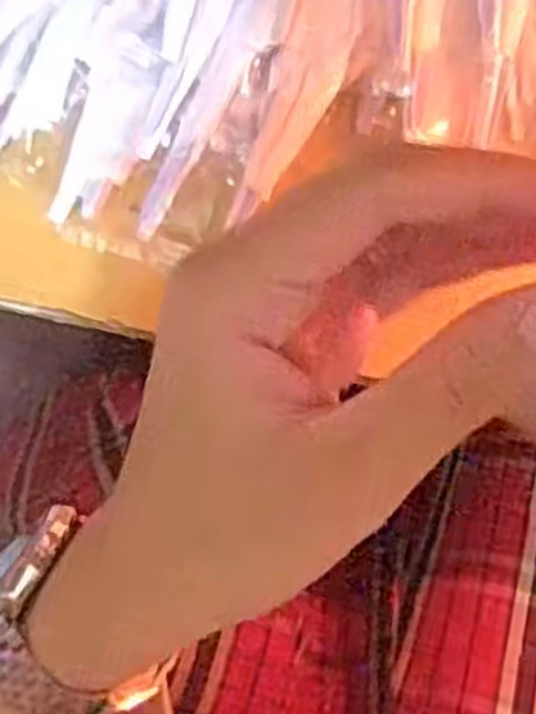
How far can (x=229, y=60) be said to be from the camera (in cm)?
41.7

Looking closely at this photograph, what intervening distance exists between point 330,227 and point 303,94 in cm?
25.6

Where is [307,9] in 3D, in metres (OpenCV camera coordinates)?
(0.018, -0.155, 0.410)

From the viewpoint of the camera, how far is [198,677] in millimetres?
461

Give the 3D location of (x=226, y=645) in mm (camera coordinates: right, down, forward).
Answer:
(-20, 131, 466)

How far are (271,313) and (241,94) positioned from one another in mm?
258

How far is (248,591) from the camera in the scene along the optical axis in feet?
0.69

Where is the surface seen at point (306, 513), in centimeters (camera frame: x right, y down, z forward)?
(0.8, 3.1, 19.9)

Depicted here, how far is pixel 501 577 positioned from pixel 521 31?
0.851ft

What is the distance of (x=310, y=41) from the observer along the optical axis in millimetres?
415

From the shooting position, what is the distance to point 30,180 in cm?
44.1

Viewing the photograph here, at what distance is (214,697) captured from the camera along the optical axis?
463 mm

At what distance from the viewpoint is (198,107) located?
0.42 m

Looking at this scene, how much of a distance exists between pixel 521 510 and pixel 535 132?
18.5 cm

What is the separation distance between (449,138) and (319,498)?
0.883ft

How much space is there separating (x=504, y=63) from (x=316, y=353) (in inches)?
11.49

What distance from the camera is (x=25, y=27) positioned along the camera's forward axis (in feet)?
1.39

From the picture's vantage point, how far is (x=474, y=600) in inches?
18.99
